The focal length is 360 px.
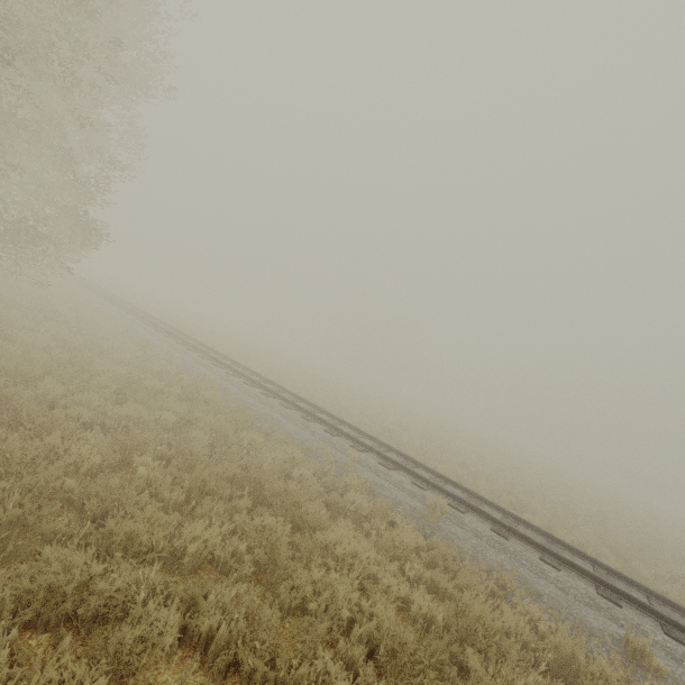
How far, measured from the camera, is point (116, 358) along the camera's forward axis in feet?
36.4

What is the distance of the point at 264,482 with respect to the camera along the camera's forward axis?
6.46m

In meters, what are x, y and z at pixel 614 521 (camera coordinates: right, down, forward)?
(14.45, 9.53, 18.70)

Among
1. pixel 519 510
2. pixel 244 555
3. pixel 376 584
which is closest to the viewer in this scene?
pixel 244 555

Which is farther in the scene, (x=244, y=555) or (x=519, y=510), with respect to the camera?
(x=519, y=510)

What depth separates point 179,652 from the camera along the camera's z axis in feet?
11.1

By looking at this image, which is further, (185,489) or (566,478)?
(566,478)

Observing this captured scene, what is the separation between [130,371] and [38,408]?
4.70 meters

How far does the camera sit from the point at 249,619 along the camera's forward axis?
349 centimetres

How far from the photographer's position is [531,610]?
19.3 ft

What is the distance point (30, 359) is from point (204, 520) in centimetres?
632

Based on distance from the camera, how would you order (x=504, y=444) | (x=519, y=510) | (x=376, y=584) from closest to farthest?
1. (x=376, y=584)
2. (x=519, y=510)
3. (x=504, y=444)

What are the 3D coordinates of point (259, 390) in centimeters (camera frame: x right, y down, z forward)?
(-316, 187, 1391)

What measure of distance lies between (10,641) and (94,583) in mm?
698

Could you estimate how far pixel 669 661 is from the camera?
5.84m

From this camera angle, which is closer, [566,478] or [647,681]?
[647,681]

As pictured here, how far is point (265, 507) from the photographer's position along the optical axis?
6.08 meters

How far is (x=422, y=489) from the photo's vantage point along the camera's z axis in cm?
939

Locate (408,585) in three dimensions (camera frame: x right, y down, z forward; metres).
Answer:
(1.01, 3.73, 5.44)

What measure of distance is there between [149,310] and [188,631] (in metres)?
29.1

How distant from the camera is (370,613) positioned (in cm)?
451
